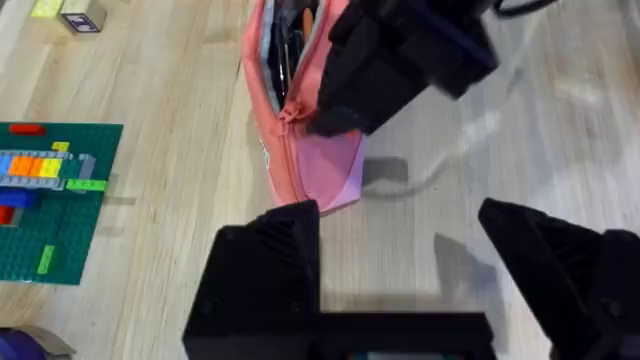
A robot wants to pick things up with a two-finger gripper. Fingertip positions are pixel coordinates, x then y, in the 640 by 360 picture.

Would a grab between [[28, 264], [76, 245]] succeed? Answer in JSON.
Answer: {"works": true}

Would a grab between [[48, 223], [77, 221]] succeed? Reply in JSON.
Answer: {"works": false, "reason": "misses"}

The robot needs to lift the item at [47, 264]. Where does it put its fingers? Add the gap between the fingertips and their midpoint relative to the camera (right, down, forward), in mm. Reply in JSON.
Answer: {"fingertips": [[37, 259], [67, 260]], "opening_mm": 29, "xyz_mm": [-240, 69, 330]}

